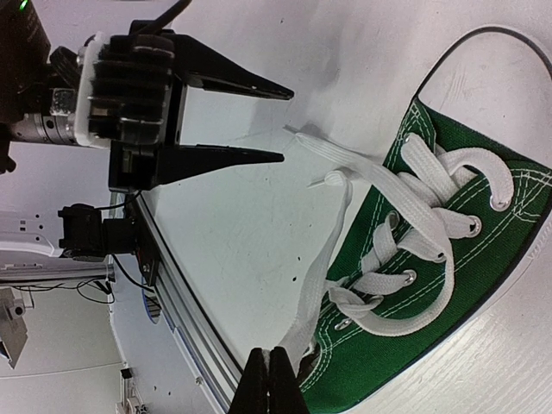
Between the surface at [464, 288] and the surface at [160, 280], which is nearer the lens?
The surface at [464, 288]
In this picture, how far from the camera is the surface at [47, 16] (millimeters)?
~339 millimeters
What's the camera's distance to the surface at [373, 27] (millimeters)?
~173 millimeters
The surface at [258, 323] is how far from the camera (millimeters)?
~268 millimeters
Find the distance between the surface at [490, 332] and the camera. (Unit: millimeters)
~119 millimeters
